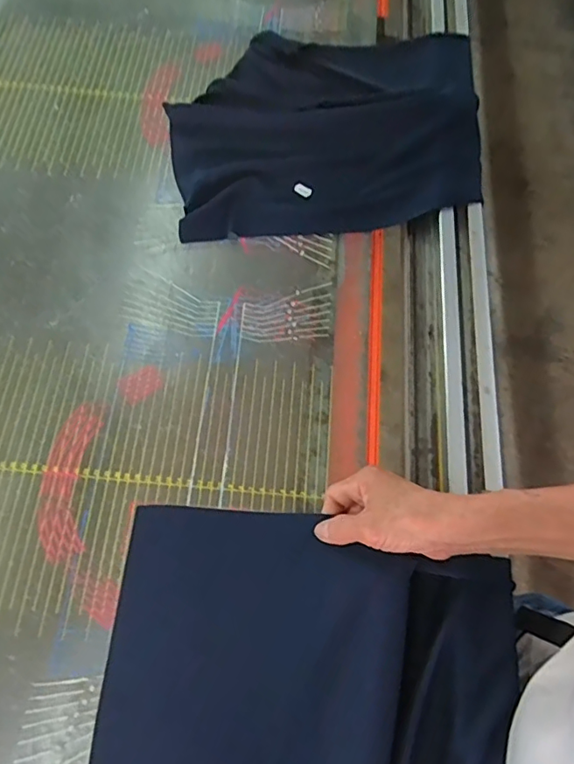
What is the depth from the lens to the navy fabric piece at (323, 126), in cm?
64.6
